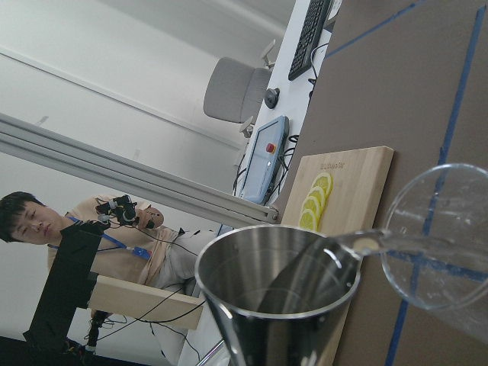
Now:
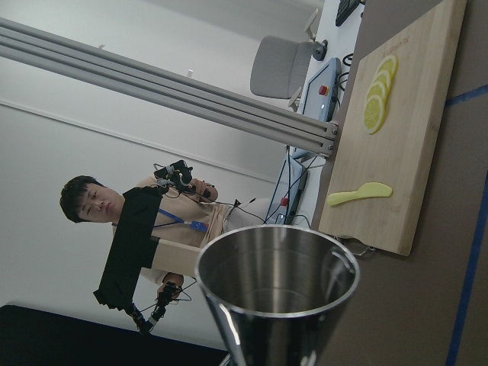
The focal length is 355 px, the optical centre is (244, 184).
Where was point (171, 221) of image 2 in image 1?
[113, 246]
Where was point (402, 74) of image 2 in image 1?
[335, 199]
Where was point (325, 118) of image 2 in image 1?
[271, 176]
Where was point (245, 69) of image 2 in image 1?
[200, 84]
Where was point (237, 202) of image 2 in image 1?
[182, 231]
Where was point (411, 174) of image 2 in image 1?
hidden
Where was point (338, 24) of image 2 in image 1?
[290, 79]
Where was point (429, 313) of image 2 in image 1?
out of view
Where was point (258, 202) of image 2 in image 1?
[202, 236]
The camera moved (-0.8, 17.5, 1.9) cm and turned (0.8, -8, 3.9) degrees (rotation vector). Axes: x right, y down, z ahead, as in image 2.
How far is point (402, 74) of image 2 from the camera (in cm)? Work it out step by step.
In image 1: (335, 199)
Lens distortion: small
Without the rotation = (335, 199) rotated by (-0.8, 8, -3.9) degrees = (391, 197)
Shift in y = 197 - 74 = 123 px
Pixels from centre = 197 - 184 = 13 px
Depth = (focal length * move down - pixels from centre * move ahead) / shift = (355 * 17.5 - 13 * 1.9) / 123 = (6212.5 - 24.7) / 123 = 6187.8 / 123 = 50.3 cm
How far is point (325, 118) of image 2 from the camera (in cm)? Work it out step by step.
In image 1: (271, 176)
Lens distortion: small
Without the rotation = (271, 176) rotated by (-0.8, 8, -3.9) degrees = (321, 177)
Shift in y = 177 - 118 = 59 px
Pixels from centre = 177 - 184 = -7 px
Depth = (focal length * move down - pixels from centre * move ahead) / shift = (355 * 17.5 - (-7) * 1.9) / 59 = (6212.5 - (-13.3)) / 59 = 6225.8 / 59 = 105.5 cm
